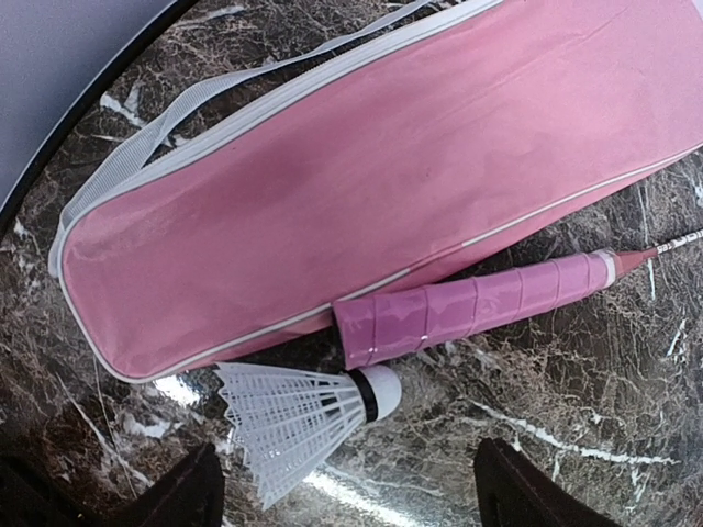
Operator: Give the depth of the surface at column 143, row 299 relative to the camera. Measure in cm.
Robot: 14.4 centimetres.
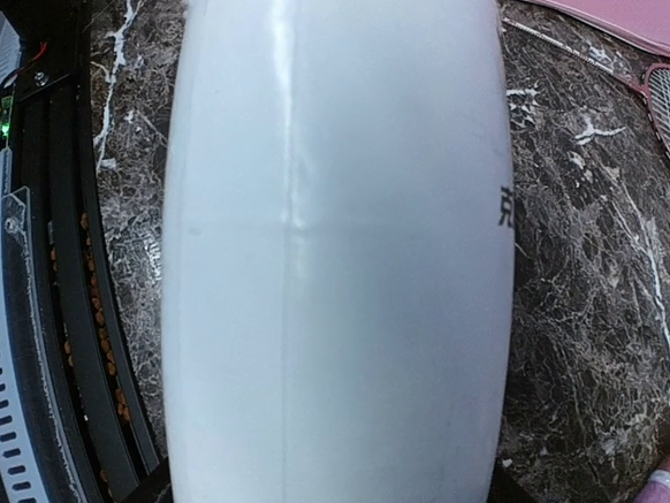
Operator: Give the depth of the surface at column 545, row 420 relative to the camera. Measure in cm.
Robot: 19.2 centimetres.
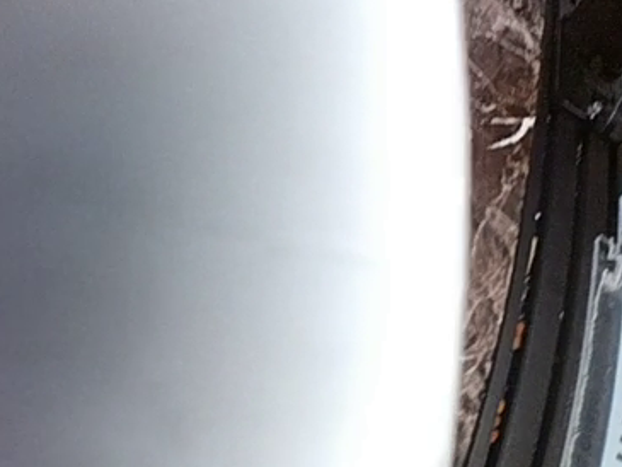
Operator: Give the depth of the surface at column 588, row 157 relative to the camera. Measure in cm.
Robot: 39.8 centimetres.
